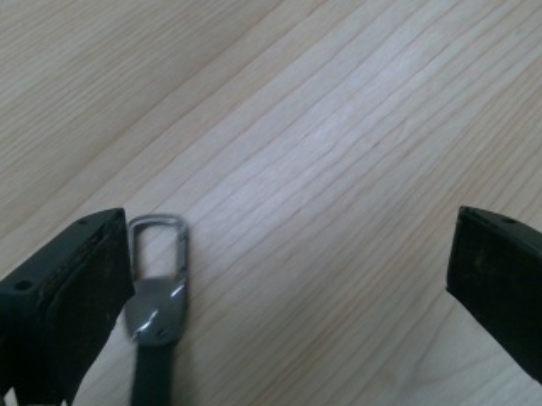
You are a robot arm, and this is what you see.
Can you tell how far the key fob at column 154, row 315 is from the camera (centimetres)? Digits only.
11.8
Of the two, pixel column 268, row 334 and pixel column 55, row 340, which one is farther back?
pixel column 268, row 334
What is the direct line distance between the key fob at column 154, row 315 and pixel column 300, row 329 (centimetres)? Digits only.
4.8
